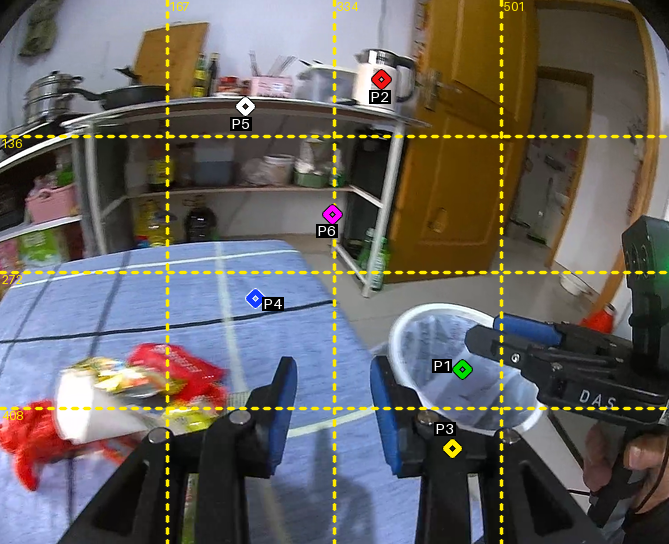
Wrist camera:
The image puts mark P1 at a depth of 16.1 inches.
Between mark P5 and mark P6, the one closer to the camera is mark P5.
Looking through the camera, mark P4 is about 13.4 inches away.
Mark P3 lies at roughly 2.3 inches from the camera.
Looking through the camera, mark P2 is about 28.3 inches away.
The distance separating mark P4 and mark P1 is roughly 13.7 inches.
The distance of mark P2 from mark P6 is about 30.5 inches.
